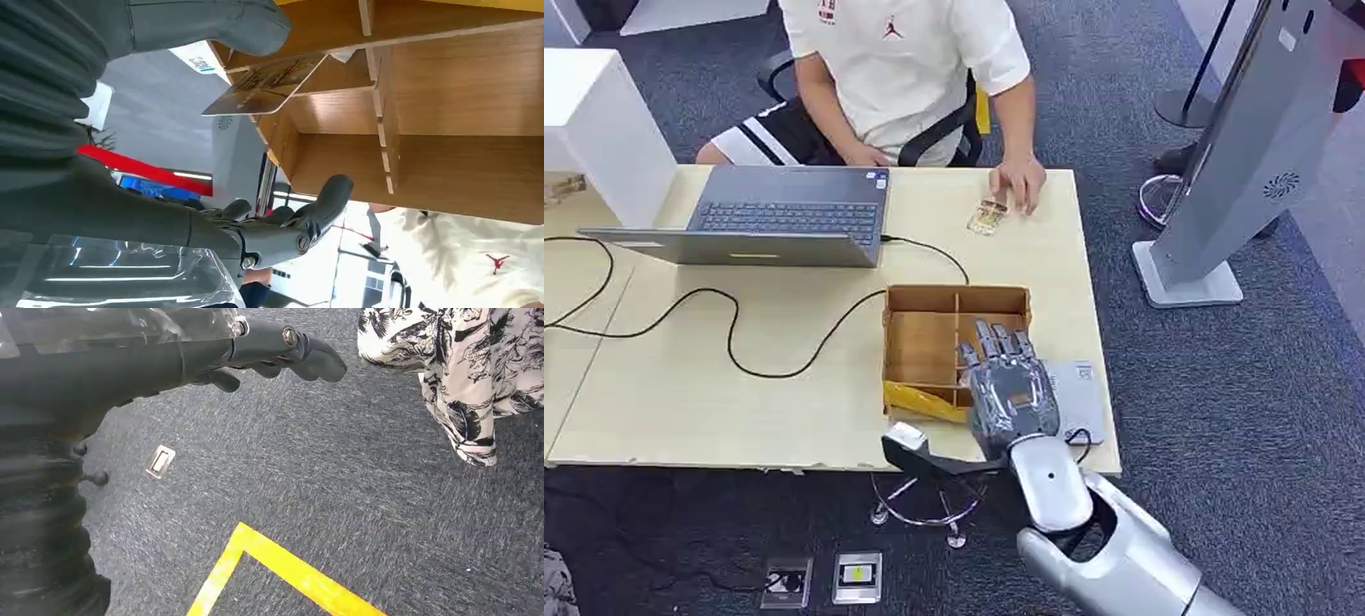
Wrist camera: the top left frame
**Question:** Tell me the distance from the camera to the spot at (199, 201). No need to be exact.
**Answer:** ~1.2 meters.

